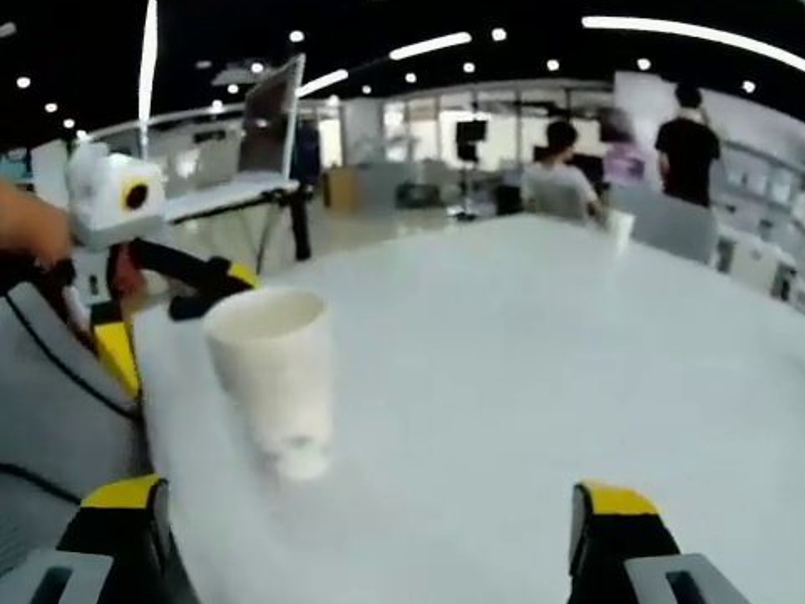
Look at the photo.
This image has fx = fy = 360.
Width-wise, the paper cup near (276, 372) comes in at 6.2 centimeters.
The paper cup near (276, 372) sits 17.3 centimeters from the camera.
